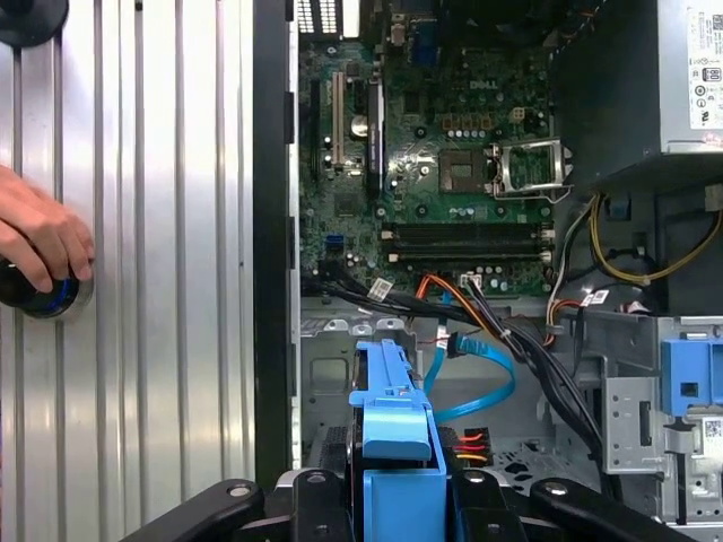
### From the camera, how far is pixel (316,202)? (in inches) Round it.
17

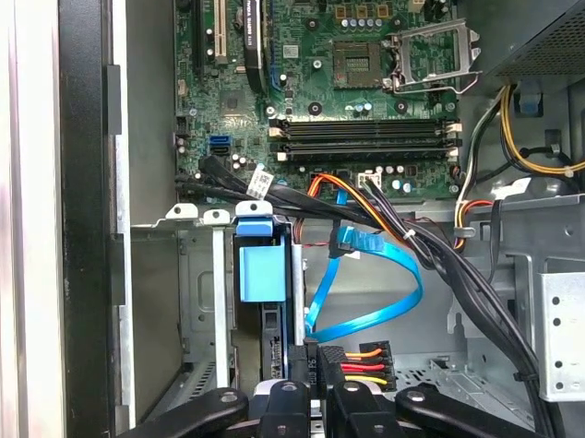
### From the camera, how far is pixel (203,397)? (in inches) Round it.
4

